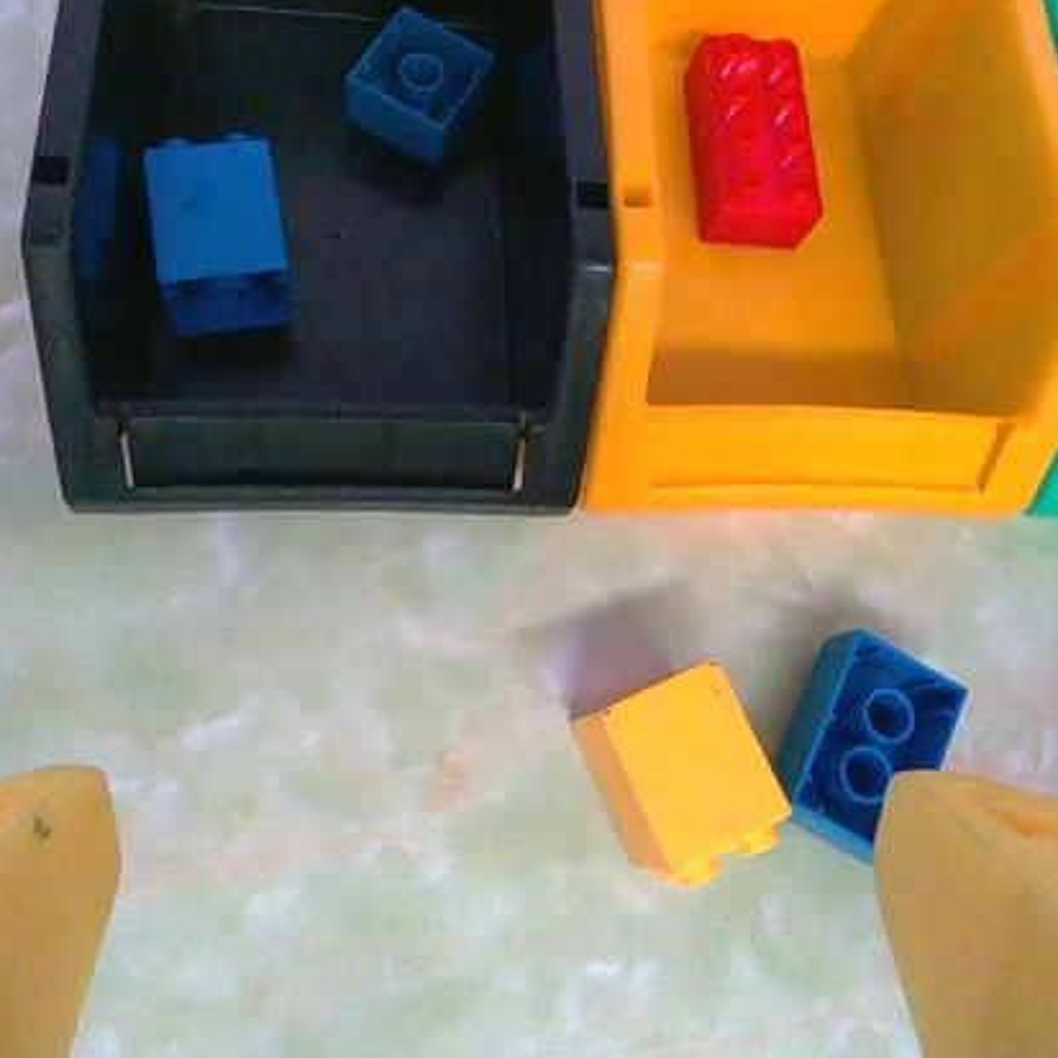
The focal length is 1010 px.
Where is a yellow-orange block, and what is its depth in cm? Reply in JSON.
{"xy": [685, 769], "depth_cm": 22.6}
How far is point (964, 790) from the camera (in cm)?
8.2
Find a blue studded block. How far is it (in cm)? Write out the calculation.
Position in the image: (869, 739)
Opposite edges: (811, 826), (911, 656)
Span in pixels = √((911 - 811)² + (826 - 656)²) = 197 px
True span ≈ 5.0 cm
Distance from the camera = focal length · true span / span in pixels = 1010 · 5.0 / 197 = 25.6 cm
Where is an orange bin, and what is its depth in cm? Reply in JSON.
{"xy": [818, 457], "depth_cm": 24.8}
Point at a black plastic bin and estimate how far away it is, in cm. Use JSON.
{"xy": [331, 457], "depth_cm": 23.4}
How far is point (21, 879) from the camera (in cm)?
7.7
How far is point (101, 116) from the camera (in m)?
0.218
